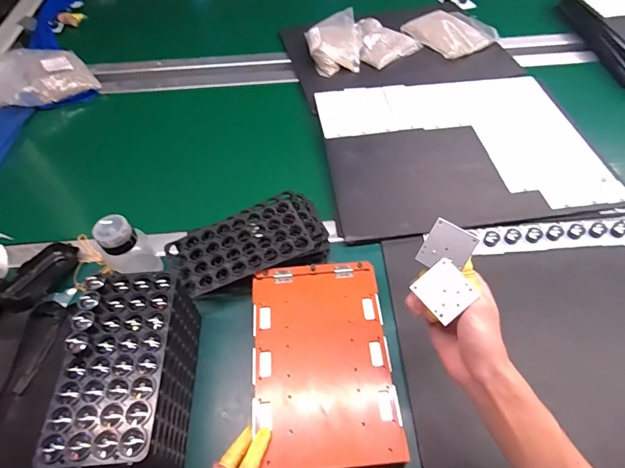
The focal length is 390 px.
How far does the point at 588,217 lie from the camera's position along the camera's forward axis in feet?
2.02

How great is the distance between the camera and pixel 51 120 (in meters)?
0.87

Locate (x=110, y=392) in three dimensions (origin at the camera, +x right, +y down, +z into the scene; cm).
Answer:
(-19.6, 15.4, 38.7)

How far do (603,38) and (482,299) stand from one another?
843 millimetres

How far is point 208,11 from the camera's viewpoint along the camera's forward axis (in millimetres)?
1192

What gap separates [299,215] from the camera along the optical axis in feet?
1.96

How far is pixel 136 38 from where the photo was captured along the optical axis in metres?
1.11

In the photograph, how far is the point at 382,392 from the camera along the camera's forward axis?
0.45m

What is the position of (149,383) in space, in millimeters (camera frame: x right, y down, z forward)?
(-161, 148, 393)

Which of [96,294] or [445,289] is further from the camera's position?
[96,294]

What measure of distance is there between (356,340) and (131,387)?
0.25 meters

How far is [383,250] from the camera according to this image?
24.04 inches

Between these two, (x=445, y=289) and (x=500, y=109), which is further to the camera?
(x=500, y=109)

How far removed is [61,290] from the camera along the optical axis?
0.58 meters

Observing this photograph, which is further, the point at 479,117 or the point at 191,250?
the point at 479,117

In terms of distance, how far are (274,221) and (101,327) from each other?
26.5 cm

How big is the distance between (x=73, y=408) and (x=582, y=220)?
71.9 centimetres

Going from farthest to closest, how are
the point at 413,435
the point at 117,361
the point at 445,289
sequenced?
the point at 413,435
the point at 117,361
the point at 445,289

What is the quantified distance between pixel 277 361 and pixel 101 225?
0.29 metres

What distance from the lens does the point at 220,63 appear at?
0.94 m

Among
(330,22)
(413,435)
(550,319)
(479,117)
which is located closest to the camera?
(413,435)

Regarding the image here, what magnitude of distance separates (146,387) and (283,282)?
213 mm

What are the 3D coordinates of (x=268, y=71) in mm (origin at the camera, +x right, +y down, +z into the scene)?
(-101, -373, 904)
